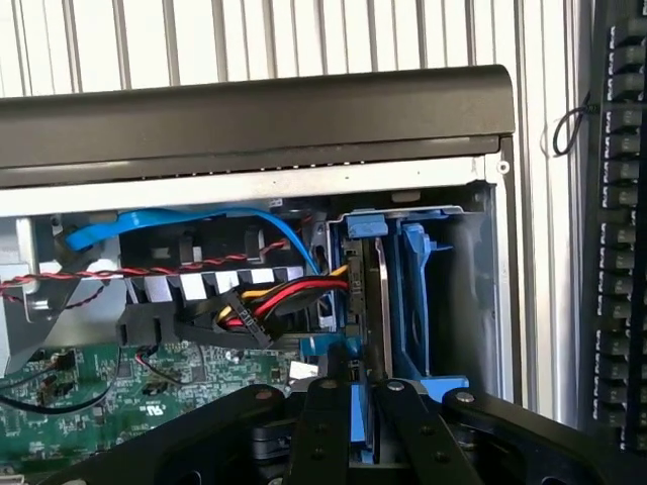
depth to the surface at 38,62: 32.0 centimeters.
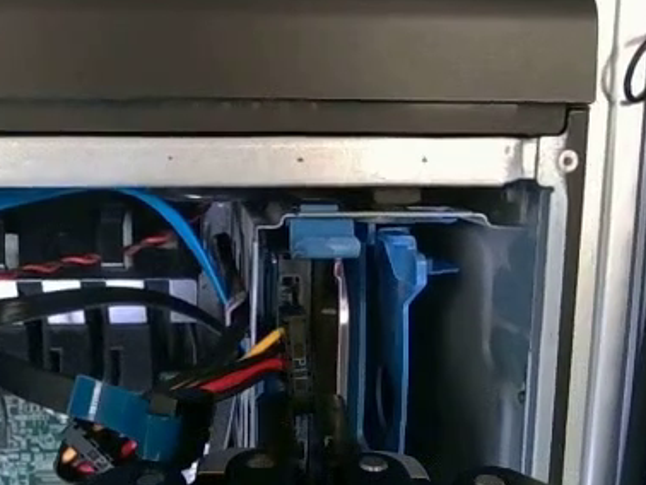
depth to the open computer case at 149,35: 13.9 centimeters.
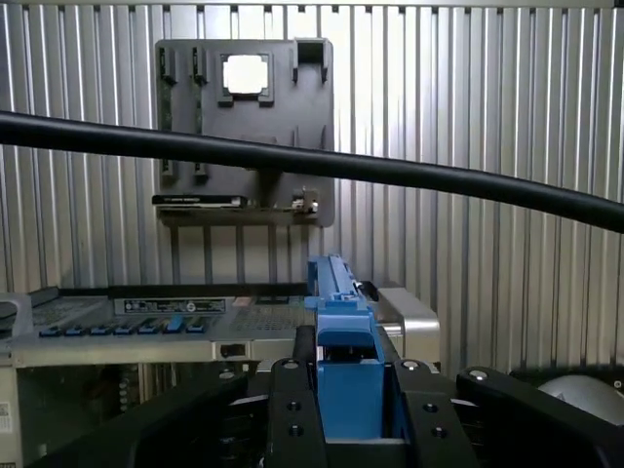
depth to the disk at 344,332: 11.8 centimeters.
